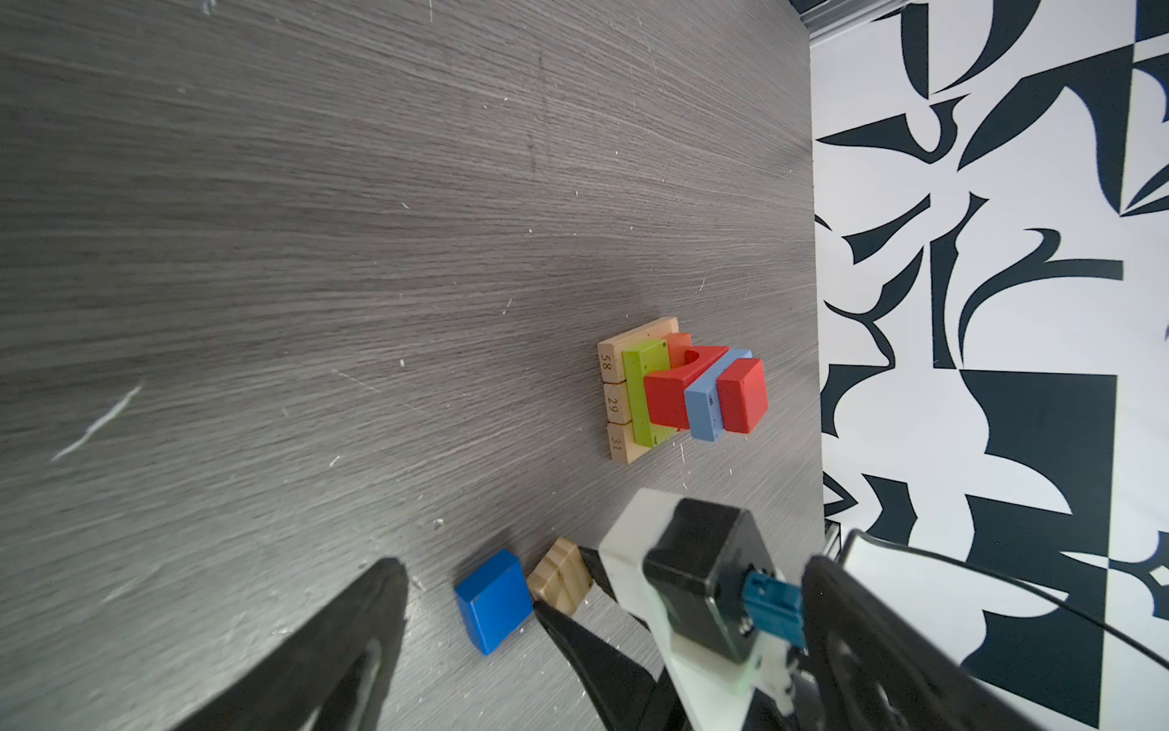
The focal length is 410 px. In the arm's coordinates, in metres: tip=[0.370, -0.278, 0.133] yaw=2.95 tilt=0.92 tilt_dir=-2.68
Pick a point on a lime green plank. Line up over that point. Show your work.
Lime green plank: at (647, 359)
Going straight down, the gripper lands at: (397, 486)
Error right in the image ~ 0.137 m
Error up in the image ~ 0.052 m
Image right, in the arm's axes = (cos(yaw), sin(yaw)) = (cos(2.95), sin(2.95)) = (-0.982, 0.190)
Image up, in the arm's axes = (-sin(yaw), cos(yaw)) = (-0.190, -0.982)
Move = error right * image right + error up * image up = 0.137 * (-0.982, 0.190) + 0.052 * (-0.190, -0.982) = (-0.144, -0.025) m
Goal = tip + move = (0.370, -0.278) + (-0.144, -0.025) = (0.226, -0.303) m
Distance to move = sqrt((-0.144)**2 + (-0.025)**2) = 0.146 m
Lined up already (within 0.02 m)? 0.146 >= 0.02, so no
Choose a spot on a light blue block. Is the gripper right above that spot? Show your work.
Light blue block: at (704, 412)
Going straight down, the gripper lands at: (397, 486)
Error right in the image ~ 0.132 m
Error up in the image ~ 0.024 m
Image right, in the arm's axes = (cos(yaw), sin(yaw)) = (cos(2.95), sin(2.95)) = (-0.982, 0.190)
Image up, in the arm's axes = (-sin(yaw), cos(yaw)) = (-0.190, -0.982)
Move = error right * image right + error up * image up = 0.132 * (-0.982, 0.190) + 0.024 * (-0.190, -0.982) = (-0.134, 0.002) m
Goal = tip + move = (0.370, -0.278) + (-0.134, 0.002) = (0.236, -0.276) m
Distance to move = sqrt((-0.134)**2 + 0.002**2) = 0.134 m
Lined up (within 0.02 m)? 0.134 >= 0.02, so no
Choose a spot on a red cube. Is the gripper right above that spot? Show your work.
Red cube: at (744, 404)
Going straight down, the gripper lands at: (397, 486)
Error right in the image ~ 0.141 m
Error up in the image ~ 0.028 m
Image right, in the arm's axes = (cos(yaw), sin(yaw)) = (cos(2.95), sin(2.95)) = (-0.982, 0.190)
Image up, in the arm's axes = (-sin(yaw), cos(yaw)) = (-0.190, -0.982)
Move = error right * image right + error up * image up = 0.141 * (-0.982, 0.190) + 0.028 * (-0.190, -0.982) = (-0.144, -0.001) m
Goal = tip + move = (0.370, -0.278) + (-0.144, -0.001) = (0.226, -0.279) m
Distance to move = sqrt((-0.144)**2 + (-0.001)**2) = 0.144 m
Lined up (within 0.02 m)? 0.144 >= 0.02, so no
